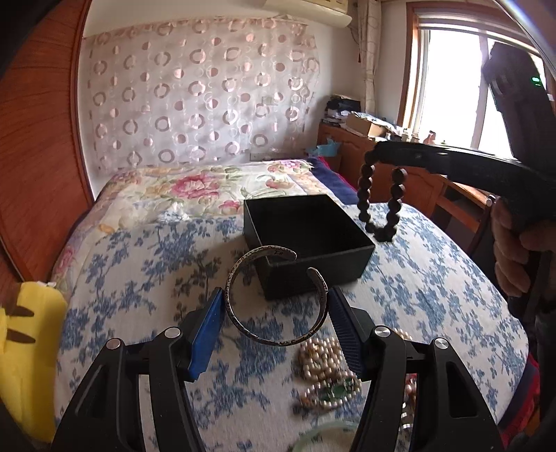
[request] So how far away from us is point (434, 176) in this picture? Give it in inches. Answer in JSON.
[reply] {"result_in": 41.3}
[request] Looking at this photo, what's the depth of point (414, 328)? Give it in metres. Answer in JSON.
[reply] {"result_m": 0.199}
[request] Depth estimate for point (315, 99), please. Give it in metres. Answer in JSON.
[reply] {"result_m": 1.890}
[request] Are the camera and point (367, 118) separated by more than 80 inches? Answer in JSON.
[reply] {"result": false}
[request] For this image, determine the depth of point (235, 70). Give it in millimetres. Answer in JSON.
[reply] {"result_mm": 1476}
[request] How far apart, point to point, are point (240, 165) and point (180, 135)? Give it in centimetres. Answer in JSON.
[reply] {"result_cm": 89.5}
